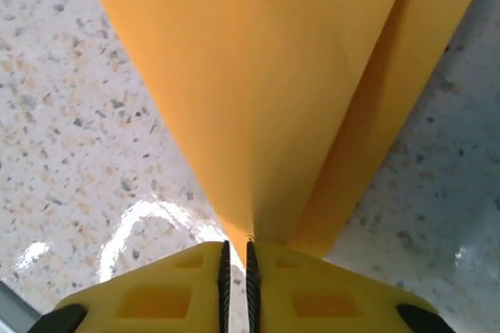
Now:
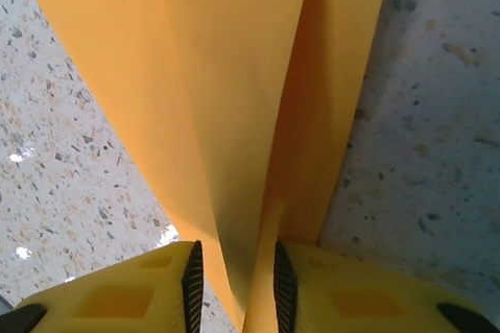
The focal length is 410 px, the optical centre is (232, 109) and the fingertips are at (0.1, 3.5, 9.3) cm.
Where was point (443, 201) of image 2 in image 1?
out of view
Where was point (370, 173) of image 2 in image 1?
[449, 150]
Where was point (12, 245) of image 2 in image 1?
[8, 217]
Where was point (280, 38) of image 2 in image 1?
[373, 0]
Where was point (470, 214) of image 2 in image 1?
out of view
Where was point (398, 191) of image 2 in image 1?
[477, 169]
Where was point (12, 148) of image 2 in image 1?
[20, 112]
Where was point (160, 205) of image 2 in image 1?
[197, 177]
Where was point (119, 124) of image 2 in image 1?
[159, 89]
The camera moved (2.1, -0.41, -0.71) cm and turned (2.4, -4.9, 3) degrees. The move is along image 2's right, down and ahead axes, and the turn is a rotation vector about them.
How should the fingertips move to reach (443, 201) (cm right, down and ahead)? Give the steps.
Match in image 1: out of view, so can't triangulate
Estimated depth ≈ 7.5 cm
Right of the camera = (x - centre x) × depth / focal length = (443 - 232) × 7.5 / 410 = 3.9 cm
Down from the camera = (y - centre y) × depth / focal length = (201 - 109) × 7.5 / 410 = 1.7 cm
Offset = (right, down, depth) - fingertips = (3.9, 1.7, 7.5) - (0.1, 3.5, 9.3) = (3.8, -1.8, -1.8) cm
Between the fingers? no
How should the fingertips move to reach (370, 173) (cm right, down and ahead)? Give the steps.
Match in image 1: (449, 150)
Lens distortion: small
Without the rotation = (449, 150) rotated by (-2.4, 4.9, -3) degrees = (500, 157)
Disparity in x = 500 - 370 = 130 px
Pixels from centre = 500 - 232 = 268 px
Depth = (focal length × move right - pixels from centre × move ahead) / disparity = (410 × 2.1 - 268 × (-0.71)) / 130 = (861 - (-190.28)) / 130 = 1051.28 / 130 = 8.1 cm
Right of the camera = (x - centre x) × depth / focal length = (370 - 232) × 8.1 / 410 = 2.7 cm
Down from the camera = (y - centre y) × depth / focal length = (173 - 109) × 8.1 / 410 = 1.3 cm
Offset = (right, down, depth) - fingertips = (2.7, 1.3, 8.1) - (0.1, 3.5, 9.3) = (2.6, -2.2, -1.2) cm
Between the fingers? no
